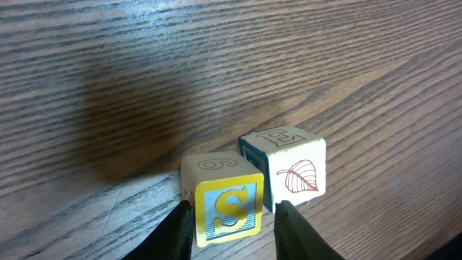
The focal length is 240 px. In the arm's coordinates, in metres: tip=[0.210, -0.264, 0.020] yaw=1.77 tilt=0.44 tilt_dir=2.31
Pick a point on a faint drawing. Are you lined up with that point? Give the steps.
Faint drawing: at (300, 177)
Where the gripper would land: (229, 213)
Error right in the image ≈ 0.033 m
Error up in the image ≈ 0.011 m
Image right, in the arm's axes = (cos(yaw), sin(yaw)) = (cos(1.77), sin(1.77)) = (-0.198, 0.980)
Image up, in the arm's axes = (-sin(yaw), cos(yaw)) = (-0.980, -0.198)
Move = error right × image right + error up × image up = 0.033 × (-0.198, 0.980) + 0.011 × (-0.980, -0.198) = (-0.017, 0.030) m
New position = tip + move = (0.210, -0.264) + (-0.017, 0.030) = (0.193, -0.234) m
Length of the move = √((-0.017)² + 0.030²) = 0.034 m
Lined up (within 0.02 m)? 0.034 ≥ 0.02, so no
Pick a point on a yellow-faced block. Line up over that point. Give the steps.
Yellow-faced block: at (221, 180)
Where the gripper would land: (229, 213)
Error right in the image ≈ -0.004 m
Error up in the image ≈ 0.016 m
Image right, in the arm's axes = (cos(yaw), sin(yaw)) = (cos(1.77), sin(1.77)) = (-0.198, 0.980)
Image up, in the arm's axes = (-sin(yaw), cos(yaw)) = (-0.980, -0.198)
Move = error right × image right + error up × image up = -0.004 × (-0.198, 0.980) + 0.016 × (-0.980, -0.198) = (-0.015, -0.007) m
New position = tip + move = (0.210, -0.264) + (-0.015, -0.007) = (0.195, -0.271) m
Length of the move = √((-0.015)² + (-0.007)²) = 0.017 m
Already lined up (within 0.02 m)? 0.017 < 0.02, so yes
